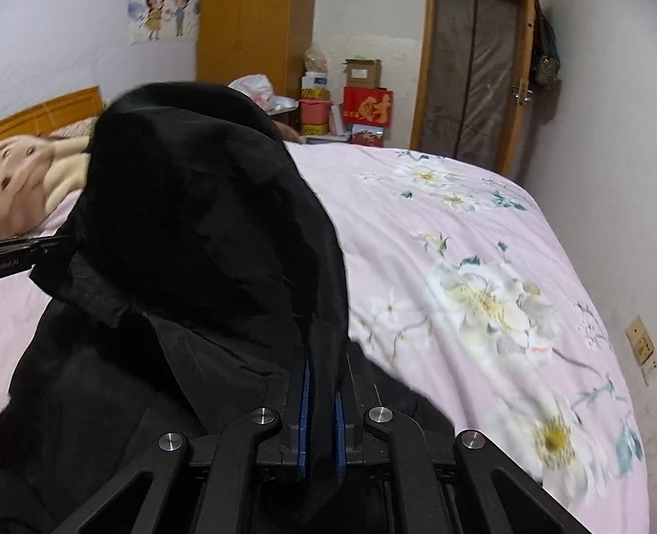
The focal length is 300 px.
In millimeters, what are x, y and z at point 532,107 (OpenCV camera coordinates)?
(1714, -1358, 1809)

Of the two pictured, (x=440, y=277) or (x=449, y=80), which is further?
(x=449, y=80)

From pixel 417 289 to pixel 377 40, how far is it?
2465 millimetres

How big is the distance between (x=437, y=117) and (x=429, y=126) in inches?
4.50

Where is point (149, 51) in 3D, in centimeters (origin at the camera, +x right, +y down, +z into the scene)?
(-120.1, -150.1, 136.7)

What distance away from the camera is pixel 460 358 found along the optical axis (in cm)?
28.3

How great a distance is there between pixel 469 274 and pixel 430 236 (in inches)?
4.95

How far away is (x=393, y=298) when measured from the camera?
390 millimetres

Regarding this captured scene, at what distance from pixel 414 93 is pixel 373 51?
0.501 m

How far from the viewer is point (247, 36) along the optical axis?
1673 millimetres

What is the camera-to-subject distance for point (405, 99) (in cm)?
217.5

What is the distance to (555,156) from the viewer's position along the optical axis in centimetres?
148.2

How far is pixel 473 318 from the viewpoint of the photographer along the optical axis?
1.097 ft

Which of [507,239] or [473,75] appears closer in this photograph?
[507,239]

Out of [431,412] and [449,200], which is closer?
[431,412]

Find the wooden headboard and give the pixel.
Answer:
[29,117]

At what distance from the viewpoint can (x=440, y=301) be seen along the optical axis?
0.368 meters

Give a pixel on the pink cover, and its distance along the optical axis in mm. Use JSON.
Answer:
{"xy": [490, 272], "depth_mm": 409}

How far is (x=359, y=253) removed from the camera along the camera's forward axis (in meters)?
0.471
